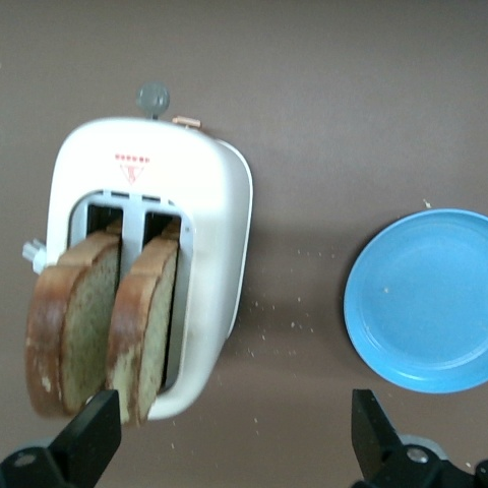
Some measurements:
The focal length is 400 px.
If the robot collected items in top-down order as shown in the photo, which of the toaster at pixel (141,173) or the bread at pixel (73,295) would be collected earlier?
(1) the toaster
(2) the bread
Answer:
1
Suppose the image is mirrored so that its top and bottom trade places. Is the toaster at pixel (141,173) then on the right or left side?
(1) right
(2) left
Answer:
2
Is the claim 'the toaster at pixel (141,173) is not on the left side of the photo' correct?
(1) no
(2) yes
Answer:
1
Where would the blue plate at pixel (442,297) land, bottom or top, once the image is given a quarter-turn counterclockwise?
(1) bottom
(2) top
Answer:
2
